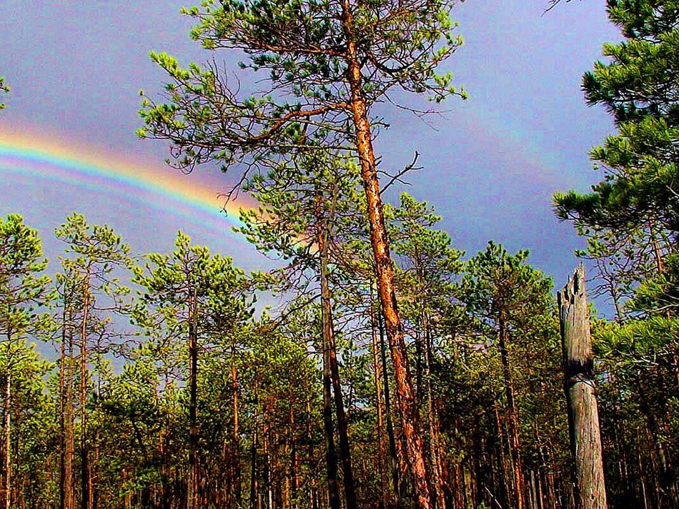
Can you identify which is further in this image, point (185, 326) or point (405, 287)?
point (185, 326)

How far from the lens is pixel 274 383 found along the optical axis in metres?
27.2

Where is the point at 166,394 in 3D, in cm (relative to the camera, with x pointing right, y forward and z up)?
(-1072, 3547, -868)

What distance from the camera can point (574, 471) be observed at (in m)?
3.29

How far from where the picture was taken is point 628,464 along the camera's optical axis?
33344mm

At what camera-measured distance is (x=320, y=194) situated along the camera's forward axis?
33.8ft

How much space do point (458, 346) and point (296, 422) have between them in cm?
2226

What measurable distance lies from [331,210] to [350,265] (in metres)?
1.39

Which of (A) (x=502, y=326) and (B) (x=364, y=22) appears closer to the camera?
(B) (x=364, y=22)

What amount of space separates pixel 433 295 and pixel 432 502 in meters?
9.00

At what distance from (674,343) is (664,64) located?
384 cm

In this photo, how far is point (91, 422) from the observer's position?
3266cm

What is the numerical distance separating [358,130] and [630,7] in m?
4.48

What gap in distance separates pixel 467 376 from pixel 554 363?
3.72 meters

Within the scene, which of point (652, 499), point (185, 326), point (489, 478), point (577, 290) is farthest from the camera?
point (489, 478)

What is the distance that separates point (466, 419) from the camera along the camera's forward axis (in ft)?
92.1

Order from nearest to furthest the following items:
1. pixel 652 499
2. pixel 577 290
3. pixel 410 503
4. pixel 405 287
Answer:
1. pixel 577 290
2. pixel 405 287
3. pixel 410 503
4. pixel 652 499

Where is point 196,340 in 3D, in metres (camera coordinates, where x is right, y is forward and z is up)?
(-5.32, 21.20, -3.19)

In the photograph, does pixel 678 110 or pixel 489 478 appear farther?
pixel 489 478

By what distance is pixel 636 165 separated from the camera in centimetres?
741

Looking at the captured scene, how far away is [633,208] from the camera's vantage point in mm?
7730

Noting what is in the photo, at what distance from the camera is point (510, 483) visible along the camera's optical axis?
3666cm

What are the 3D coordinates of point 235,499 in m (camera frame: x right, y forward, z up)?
(-6.00, 33.00, -14.18)
